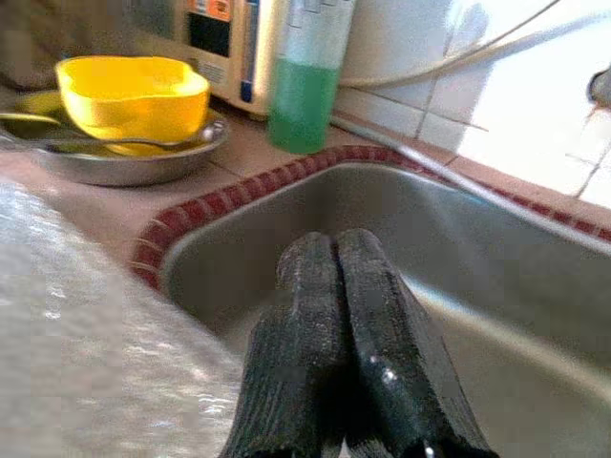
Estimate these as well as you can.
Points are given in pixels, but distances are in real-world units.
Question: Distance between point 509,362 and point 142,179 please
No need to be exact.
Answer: 0.39 meters

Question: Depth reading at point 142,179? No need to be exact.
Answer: 0.26 meters

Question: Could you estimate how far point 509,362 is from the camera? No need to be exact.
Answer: 0.39 meters

